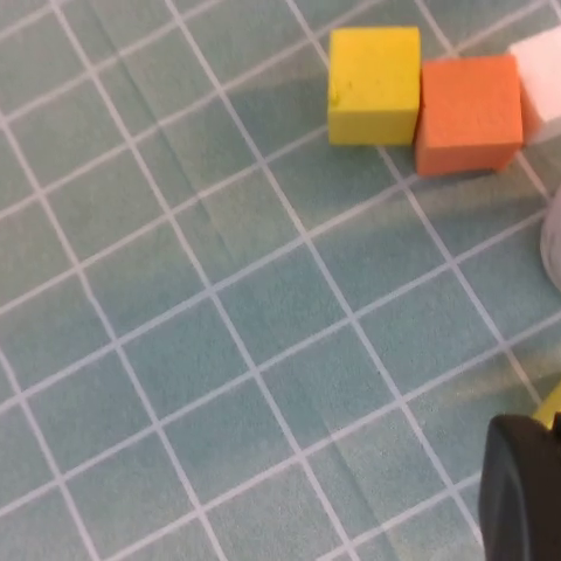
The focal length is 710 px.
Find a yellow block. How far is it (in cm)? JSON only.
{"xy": [375, 61], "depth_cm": 29.0}
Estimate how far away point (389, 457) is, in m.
0.295
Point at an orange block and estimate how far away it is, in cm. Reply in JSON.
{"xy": [471, 113], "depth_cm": 28.1}
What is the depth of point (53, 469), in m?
0.309
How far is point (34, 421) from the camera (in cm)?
31.5
